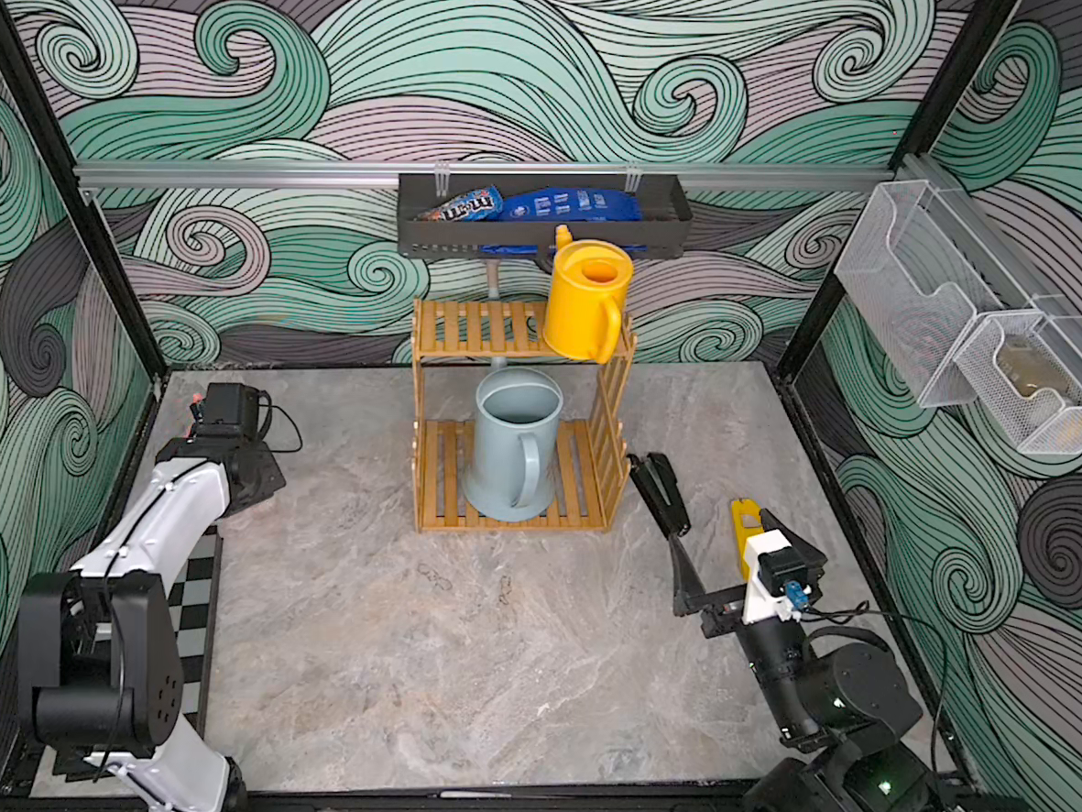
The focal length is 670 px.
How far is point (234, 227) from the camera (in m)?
1.064
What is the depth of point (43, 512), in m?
0.934
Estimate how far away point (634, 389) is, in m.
1.213
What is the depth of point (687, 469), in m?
1.089
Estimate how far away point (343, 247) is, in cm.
109.7
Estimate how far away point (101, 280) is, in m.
1.092
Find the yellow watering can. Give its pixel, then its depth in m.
(582, 321), 0.792 m
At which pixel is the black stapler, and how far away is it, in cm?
(656, 480), 105.4 cm
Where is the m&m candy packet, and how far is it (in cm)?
(485, 205), 93.2 cm
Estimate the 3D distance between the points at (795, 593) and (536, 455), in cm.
35.3
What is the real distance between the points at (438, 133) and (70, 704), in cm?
81.3
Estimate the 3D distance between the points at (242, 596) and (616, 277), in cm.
66.3
